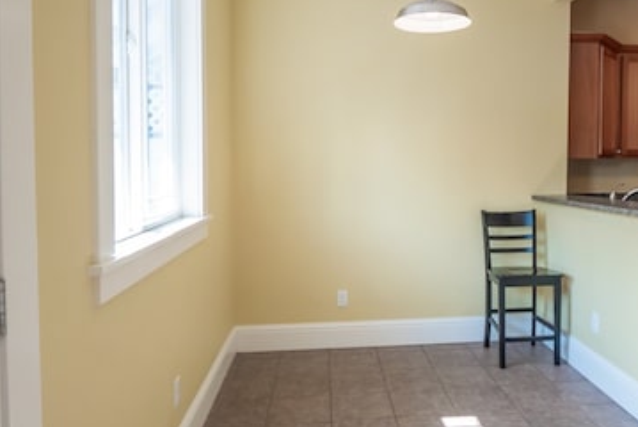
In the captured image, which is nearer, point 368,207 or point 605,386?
point 605,386

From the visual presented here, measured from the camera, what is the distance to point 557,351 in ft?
10.7

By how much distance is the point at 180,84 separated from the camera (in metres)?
2.79

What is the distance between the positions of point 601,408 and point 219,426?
199 centimetres

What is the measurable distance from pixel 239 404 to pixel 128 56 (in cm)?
189

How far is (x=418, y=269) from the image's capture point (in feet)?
12.5

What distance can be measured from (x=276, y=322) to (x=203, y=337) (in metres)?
0.98

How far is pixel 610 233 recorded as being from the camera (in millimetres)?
2815

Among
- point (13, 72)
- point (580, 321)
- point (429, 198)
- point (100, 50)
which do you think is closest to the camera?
point (13, 72)

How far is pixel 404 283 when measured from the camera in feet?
12.6

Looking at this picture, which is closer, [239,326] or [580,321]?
[580,321]

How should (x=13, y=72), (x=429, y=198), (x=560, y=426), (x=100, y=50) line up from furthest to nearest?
(x=429, y=198), (x=560, y=426), (x=100, y=50), (x=13, y=72)

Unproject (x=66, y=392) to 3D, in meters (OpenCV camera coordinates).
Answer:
(-0.60, 0.43, 1.43)

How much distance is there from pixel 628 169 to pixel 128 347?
425 centimetres

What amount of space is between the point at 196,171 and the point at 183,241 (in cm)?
55

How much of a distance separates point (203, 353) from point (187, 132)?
115 centimetres

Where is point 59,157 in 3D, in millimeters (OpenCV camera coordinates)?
(-605, -138, 1390)

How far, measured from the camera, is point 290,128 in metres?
3.77

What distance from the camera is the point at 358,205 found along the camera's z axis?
379 centimetres

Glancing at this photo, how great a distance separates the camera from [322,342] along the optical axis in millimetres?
3863

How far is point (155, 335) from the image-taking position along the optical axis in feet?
7.01

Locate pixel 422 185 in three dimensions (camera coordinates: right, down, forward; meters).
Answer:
(0.75, -0.20, 3.75)

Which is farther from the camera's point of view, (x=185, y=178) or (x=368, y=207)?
(x=368, y=207)
